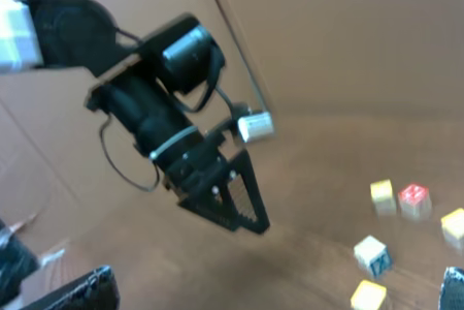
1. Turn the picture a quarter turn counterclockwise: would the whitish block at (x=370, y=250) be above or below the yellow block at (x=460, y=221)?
below
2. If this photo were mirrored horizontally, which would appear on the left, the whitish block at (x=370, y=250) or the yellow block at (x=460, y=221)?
the yellow block
